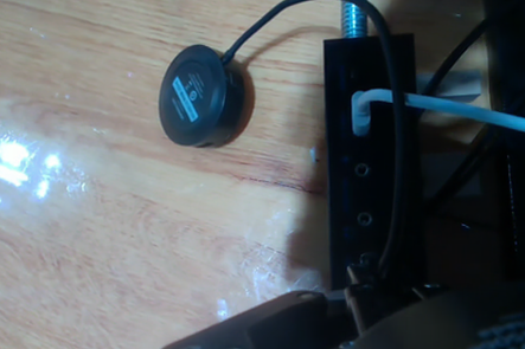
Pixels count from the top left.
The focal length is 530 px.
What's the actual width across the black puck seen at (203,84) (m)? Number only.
0.052
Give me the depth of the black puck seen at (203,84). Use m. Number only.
0.307
